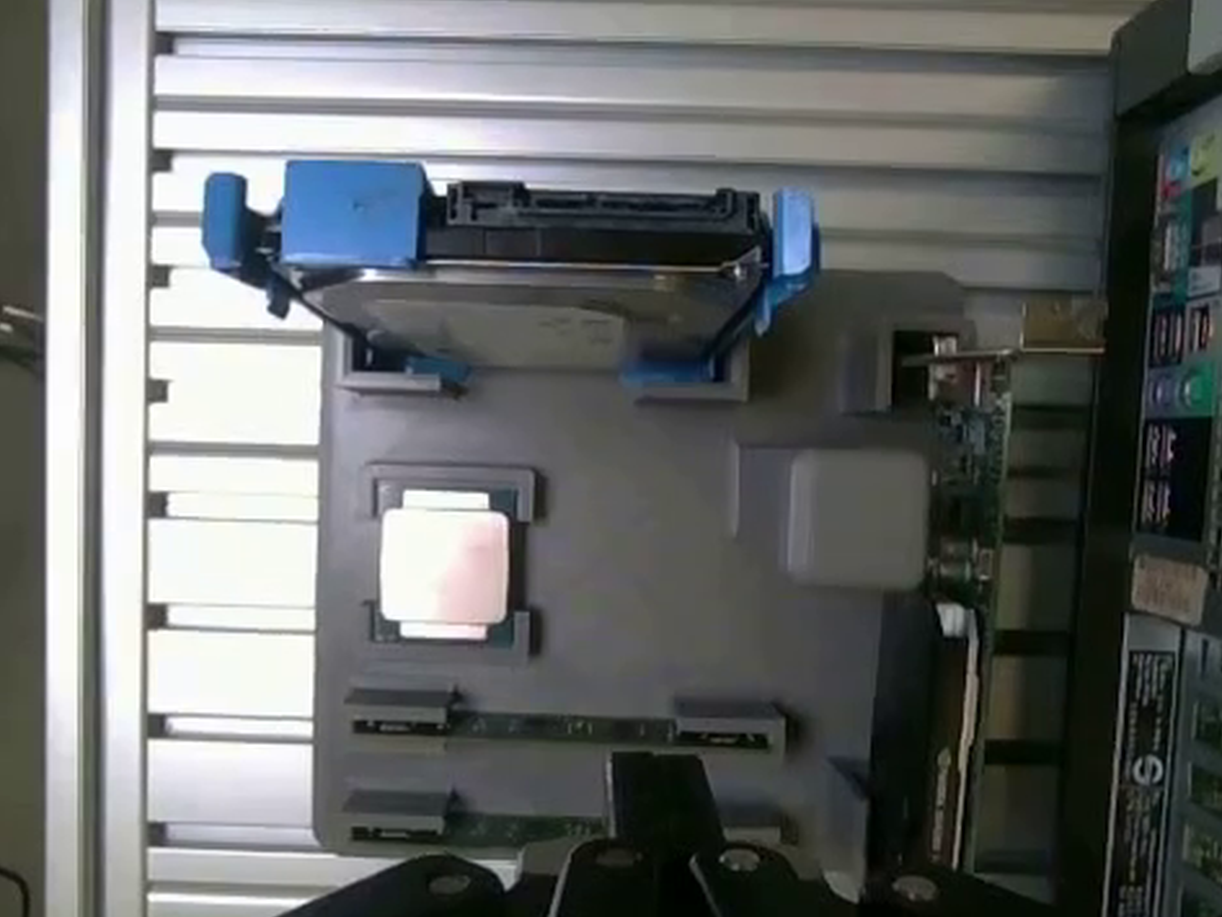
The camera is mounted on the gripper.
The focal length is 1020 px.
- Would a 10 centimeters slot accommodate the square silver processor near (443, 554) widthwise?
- Yep
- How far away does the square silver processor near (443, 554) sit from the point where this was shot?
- Around 33.4 centimeters
